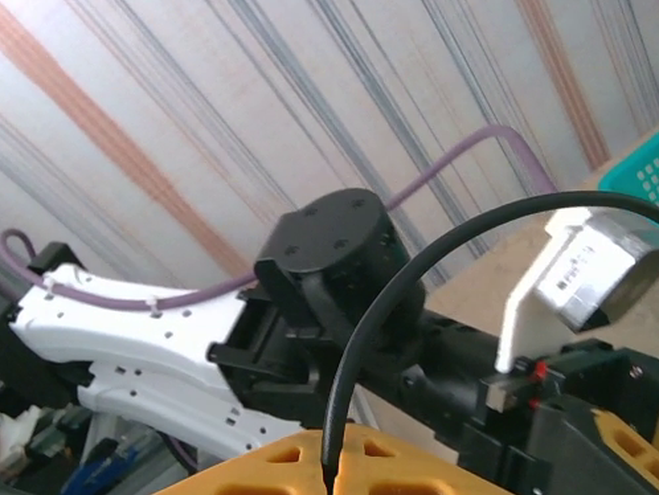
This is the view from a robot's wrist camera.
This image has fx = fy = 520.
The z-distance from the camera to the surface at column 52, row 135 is 61.8 cm.
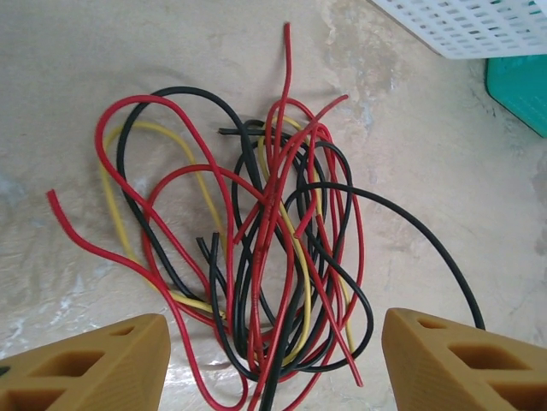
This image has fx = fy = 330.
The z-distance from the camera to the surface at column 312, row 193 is 18.8 cm.
